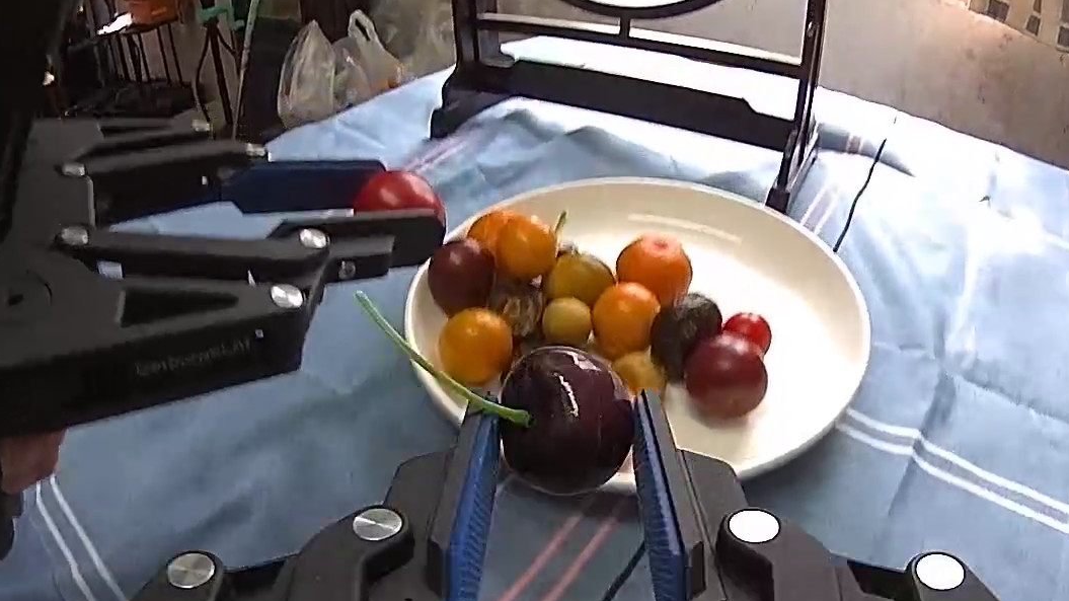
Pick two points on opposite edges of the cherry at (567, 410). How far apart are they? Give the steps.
Real size ≈ 2.9 cm
Opposite edges: (562, 493), (571, 348)
Apparent size = √((571 - 562)² + (493 - 348)²) = 145 px
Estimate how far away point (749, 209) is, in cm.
41.1
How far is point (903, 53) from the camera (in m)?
0.987
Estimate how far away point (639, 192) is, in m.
0.438
